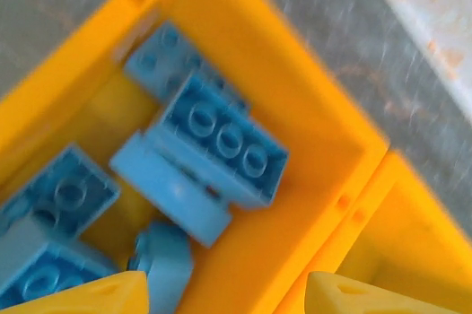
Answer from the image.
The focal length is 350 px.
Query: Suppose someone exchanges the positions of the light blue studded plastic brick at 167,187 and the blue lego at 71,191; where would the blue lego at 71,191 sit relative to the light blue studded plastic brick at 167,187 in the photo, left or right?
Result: Right.
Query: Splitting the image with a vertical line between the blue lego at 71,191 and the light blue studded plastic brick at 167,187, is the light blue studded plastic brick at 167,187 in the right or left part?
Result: Right.
